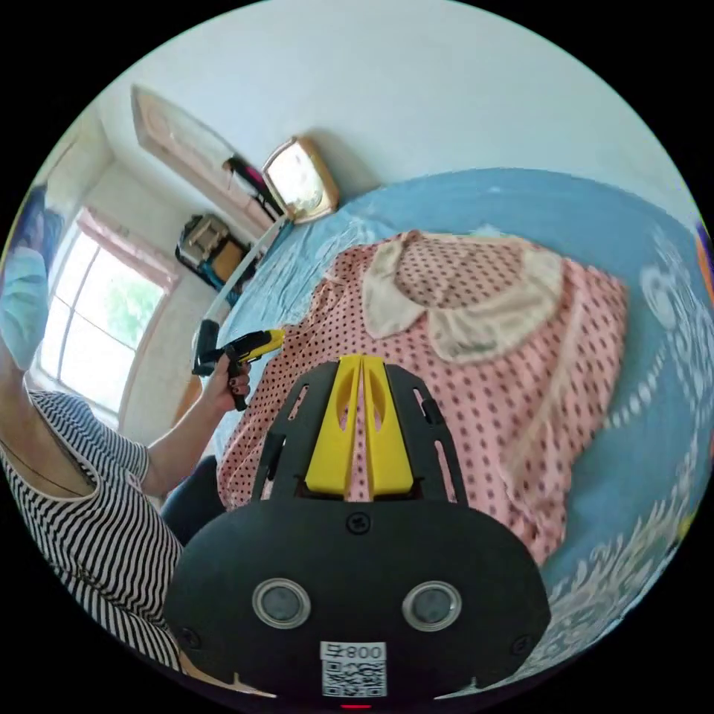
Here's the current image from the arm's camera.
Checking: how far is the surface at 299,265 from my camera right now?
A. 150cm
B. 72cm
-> B.
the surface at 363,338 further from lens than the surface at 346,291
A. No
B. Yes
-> A.
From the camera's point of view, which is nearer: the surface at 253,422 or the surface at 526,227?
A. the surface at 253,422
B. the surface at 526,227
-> B.
